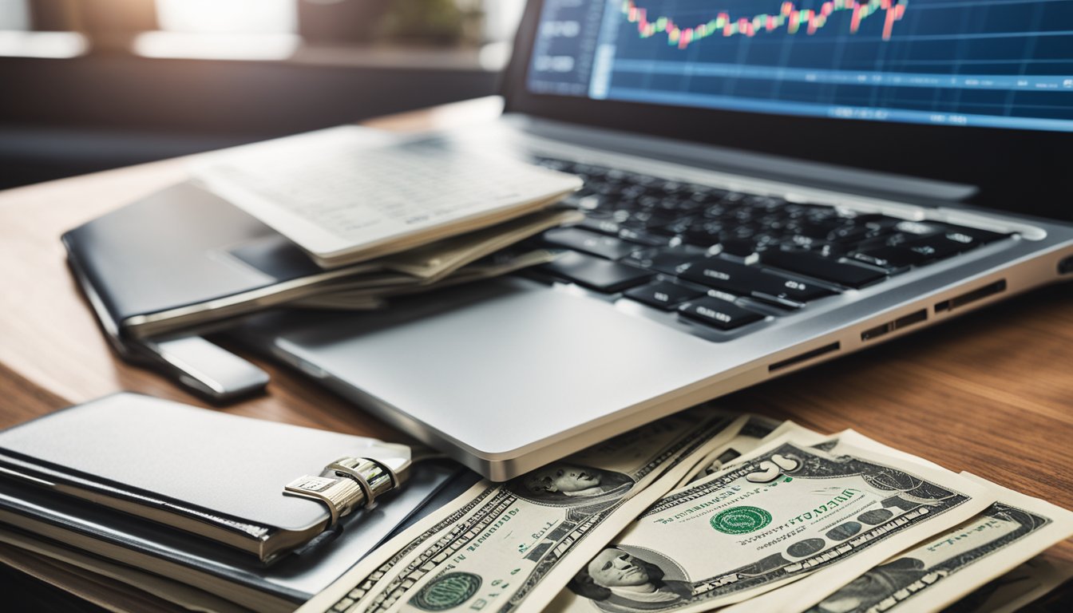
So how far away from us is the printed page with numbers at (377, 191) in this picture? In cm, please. Looks like 60.3 cm.
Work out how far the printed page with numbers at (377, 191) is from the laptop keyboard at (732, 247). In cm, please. Best guess: 15.7 cm.
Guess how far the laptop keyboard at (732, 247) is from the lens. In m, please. About 0.568 m from the camera.
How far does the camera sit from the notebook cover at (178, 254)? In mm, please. 593 mm.
